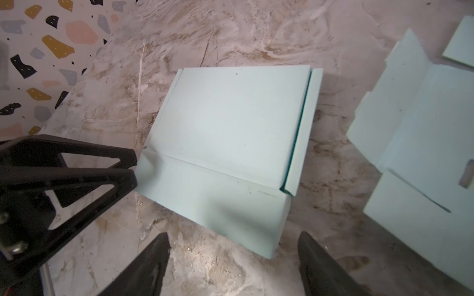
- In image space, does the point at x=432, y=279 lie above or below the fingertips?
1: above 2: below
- 2
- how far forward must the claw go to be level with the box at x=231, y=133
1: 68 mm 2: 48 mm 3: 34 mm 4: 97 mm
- 1
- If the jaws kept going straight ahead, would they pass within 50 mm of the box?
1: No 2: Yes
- 2
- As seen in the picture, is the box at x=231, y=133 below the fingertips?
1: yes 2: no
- 2
